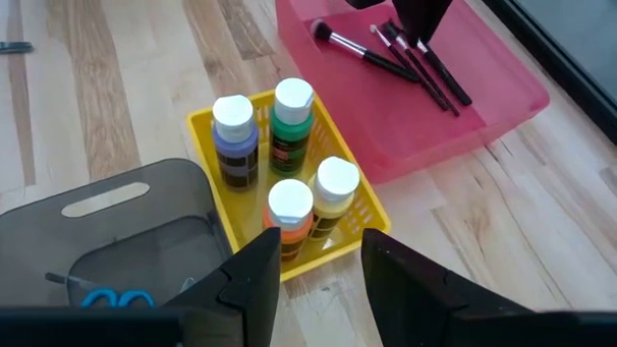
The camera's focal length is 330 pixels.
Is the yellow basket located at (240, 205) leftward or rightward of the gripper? left
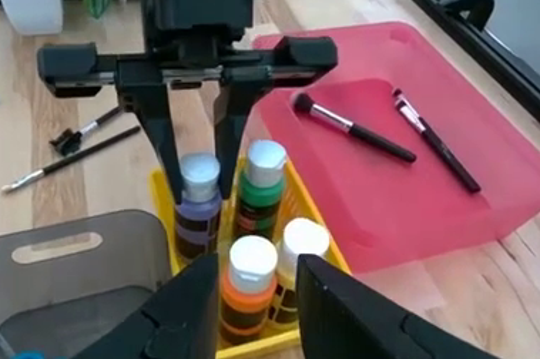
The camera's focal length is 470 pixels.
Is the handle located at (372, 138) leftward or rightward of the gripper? right
